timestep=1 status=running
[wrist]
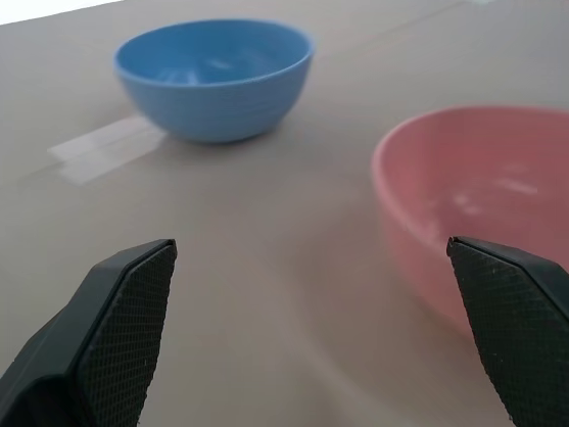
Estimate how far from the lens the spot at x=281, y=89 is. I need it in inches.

About 10.2 inches.

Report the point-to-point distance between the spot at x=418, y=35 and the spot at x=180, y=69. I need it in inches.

Around 12.2 inches.

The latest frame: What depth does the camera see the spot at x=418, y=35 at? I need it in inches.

The camera is 19.1 inches from the spot at x=418, y=35.

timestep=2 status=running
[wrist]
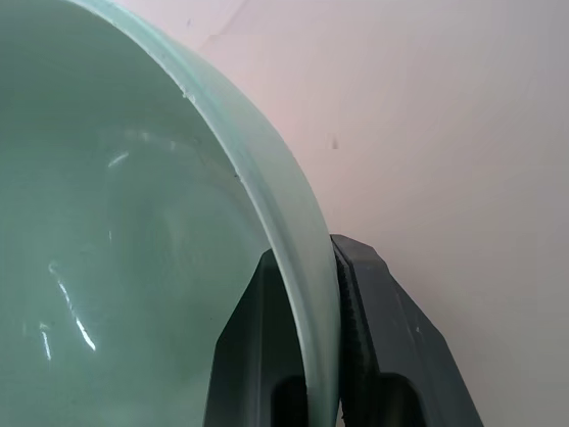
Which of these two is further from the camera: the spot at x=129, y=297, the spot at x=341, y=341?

I think the spot at x=129, y=297.

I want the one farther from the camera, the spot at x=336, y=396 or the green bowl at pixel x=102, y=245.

It would be the green bowl at pixel x=102, y=245.

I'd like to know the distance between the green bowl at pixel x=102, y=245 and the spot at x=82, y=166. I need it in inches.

The distance is about 1.0 inches.

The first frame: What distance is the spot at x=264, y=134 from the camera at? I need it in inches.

Roughly 11.8 inches.

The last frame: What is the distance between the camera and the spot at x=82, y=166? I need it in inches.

Depth: 4.9 inches.

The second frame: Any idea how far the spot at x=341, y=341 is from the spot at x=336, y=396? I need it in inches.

roughly 0.4 inches

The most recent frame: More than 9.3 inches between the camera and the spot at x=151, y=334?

no

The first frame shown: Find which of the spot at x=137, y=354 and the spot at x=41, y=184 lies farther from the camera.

The spot at x=41, y=184, by depth.

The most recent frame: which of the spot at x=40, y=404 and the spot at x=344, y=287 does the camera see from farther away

The spot at x=40, y=404 lies farther out.

